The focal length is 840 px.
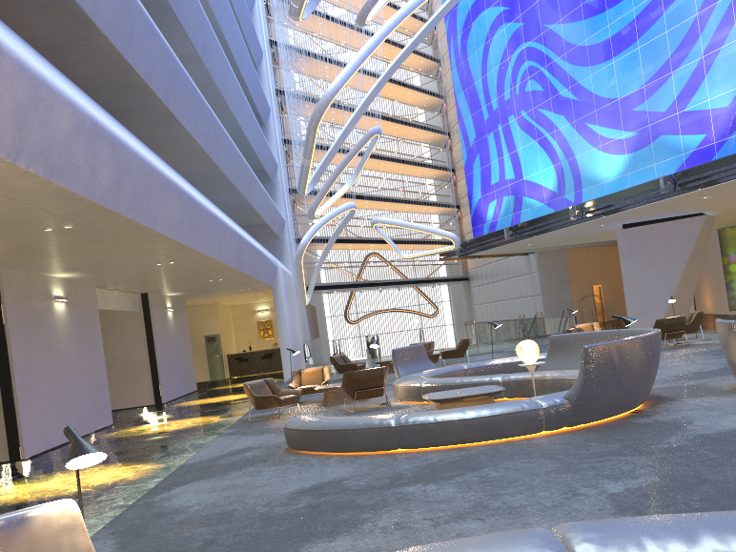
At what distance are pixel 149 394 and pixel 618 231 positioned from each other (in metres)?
18.8

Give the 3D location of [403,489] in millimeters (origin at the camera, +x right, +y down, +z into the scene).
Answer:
(335, 1997, 7820)

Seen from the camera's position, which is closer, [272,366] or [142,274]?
[142,274]

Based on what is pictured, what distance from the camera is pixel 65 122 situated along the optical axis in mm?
8529

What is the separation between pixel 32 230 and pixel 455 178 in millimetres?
50179

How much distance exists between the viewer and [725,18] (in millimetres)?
24386

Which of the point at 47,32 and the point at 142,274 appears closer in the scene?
the point at 47,32

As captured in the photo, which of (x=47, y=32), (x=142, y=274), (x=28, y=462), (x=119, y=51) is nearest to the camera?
(x=119, y=51)

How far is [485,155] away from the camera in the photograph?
1535 inches

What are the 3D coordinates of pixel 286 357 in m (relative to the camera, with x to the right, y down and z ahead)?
(-3.01, 3.03, 31.00)

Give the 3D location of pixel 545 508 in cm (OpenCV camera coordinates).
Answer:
(136, 178, 641)

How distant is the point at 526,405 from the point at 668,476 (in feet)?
9.95

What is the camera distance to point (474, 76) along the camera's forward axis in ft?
129

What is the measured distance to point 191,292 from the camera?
28.4 metres

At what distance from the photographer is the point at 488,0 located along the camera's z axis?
37282 mm

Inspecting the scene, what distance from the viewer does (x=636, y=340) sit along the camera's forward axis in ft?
34.7

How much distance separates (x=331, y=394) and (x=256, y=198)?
12.6 metres

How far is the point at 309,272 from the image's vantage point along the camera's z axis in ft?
145

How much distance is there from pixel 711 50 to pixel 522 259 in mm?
23628

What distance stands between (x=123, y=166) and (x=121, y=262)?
21.2 feet

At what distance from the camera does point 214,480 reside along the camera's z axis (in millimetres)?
9714

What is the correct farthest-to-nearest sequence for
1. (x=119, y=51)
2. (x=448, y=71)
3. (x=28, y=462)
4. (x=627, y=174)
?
(x=448, y=71) > (x=627, y=174) > (x=28, y=462) > (x=119, y=51)
